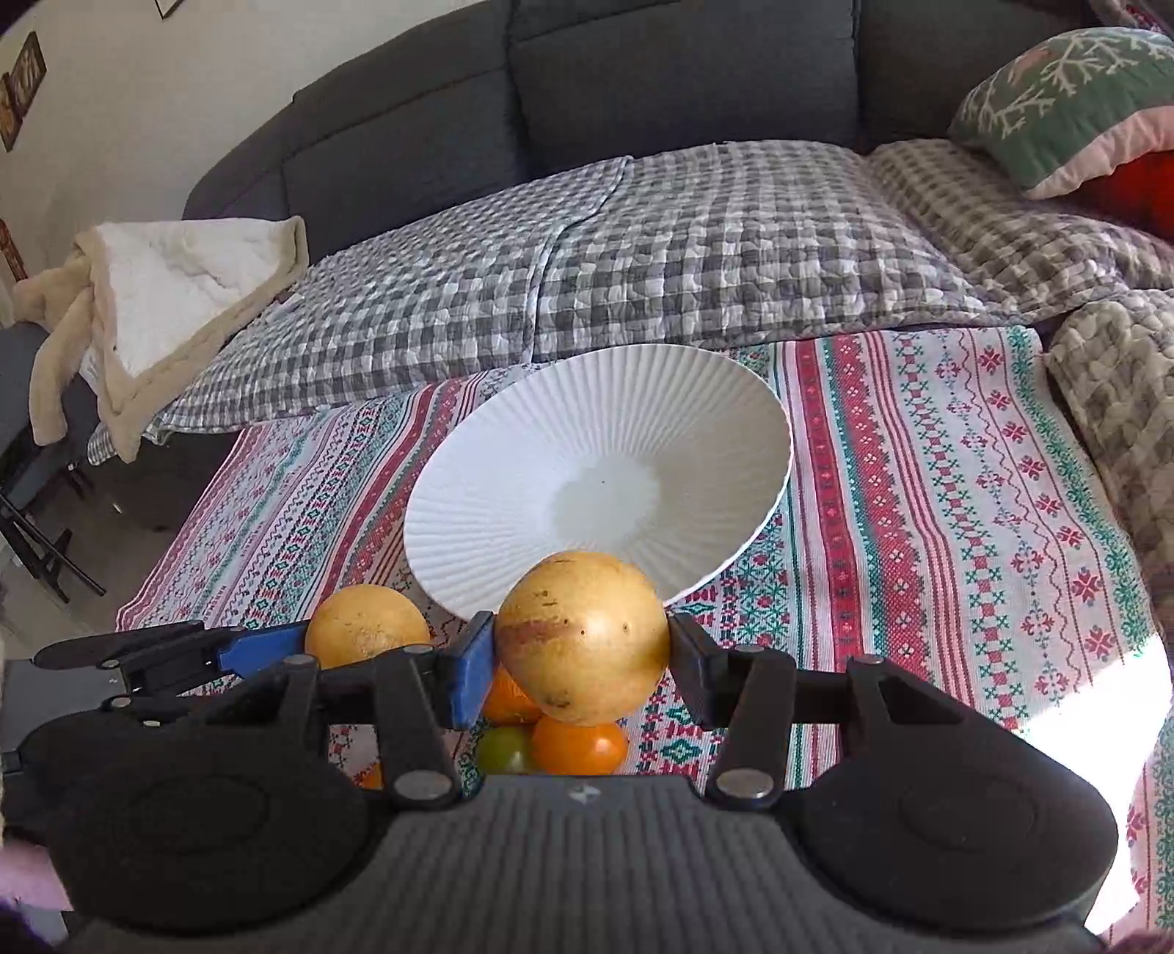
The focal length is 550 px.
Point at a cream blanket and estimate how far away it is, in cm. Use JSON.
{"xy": [144, 296], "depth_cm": 89.2}
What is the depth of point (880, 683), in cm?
8.0
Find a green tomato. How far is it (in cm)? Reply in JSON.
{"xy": [503, 750], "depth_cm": 20.2}
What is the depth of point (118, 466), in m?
0.925
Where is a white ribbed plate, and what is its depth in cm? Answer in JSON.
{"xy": [650, 455], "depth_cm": 31.4}
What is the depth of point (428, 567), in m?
0.266
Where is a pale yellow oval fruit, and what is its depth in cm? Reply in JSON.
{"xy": [580, 630], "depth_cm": 11.9}
